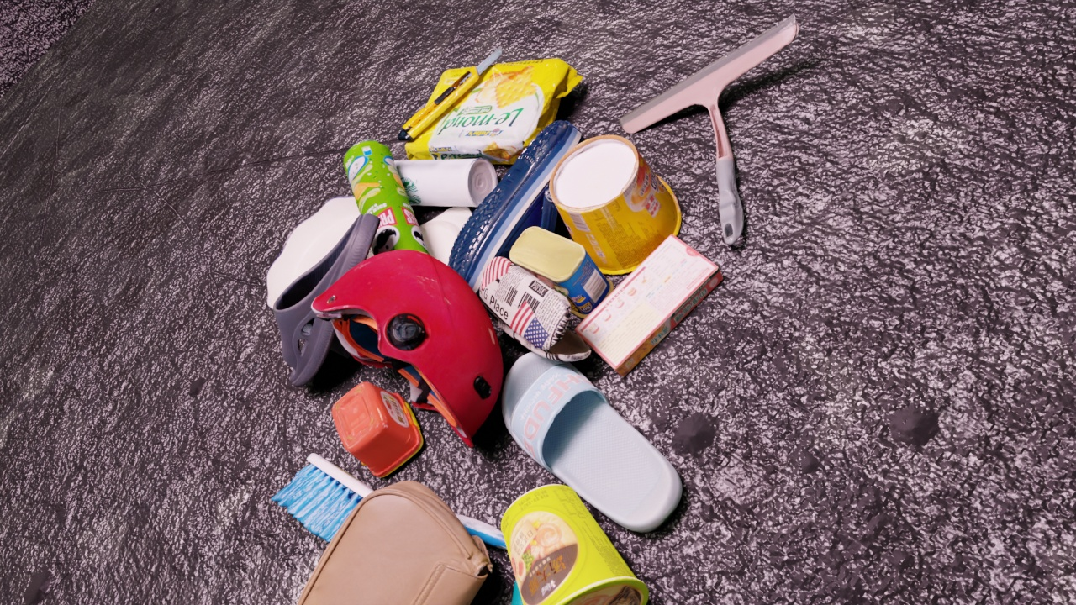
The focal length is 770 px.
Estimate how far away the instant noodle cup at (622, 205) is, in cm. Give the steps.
Opposite edges: (569, 150), (653, 250)
Actual size parallel to the image plane ≈ 15.1 cm
Apparent size = sqrt((653 - 569)^2 + (250 - 150)^2) = 131 px
Distance from the camera = focal length * actual size / apparent size = 770 * 15.1 / 131 = 88.8 cm
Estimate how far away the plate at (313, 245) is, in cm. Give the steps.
Opposite edges: (266, 283), (355, 199)
Actual size parallel to the image plane ≈ 17.7 cm
Apparent size = sqrt((355 - 266)^2 + (283 - 199)^2) = 122 px
Distance from the camera = focal length * actual size / apparent size = 770 * 17.7 / 122 = 111.7 cm
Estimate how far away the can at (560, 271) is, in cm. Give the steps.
Opposite edges: (521, 233), (602, 300)
Actual size parallel to the image plane ≈ 12.2 cm
Apparent size = sqrt((602 - 521)^2 + (300 - 233)^2) = 105 px
Distance from the camera = focal length * actual size / apparent size = 770 * 12.2 / 105 = 89.5 cm
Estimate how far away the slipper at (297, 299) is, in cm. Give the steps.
Opposite edges: (361, 214), (300, 387)
Actual size parallel to the image plane ≈ 22.9 cm
Apparent size = sqrt((361 - 300)^2 + (387 - 214)^2) = 183 px
Distance from the camera = focal length * actual size / apparent size = 770 * 22.9 / 183 = 96.4 cm
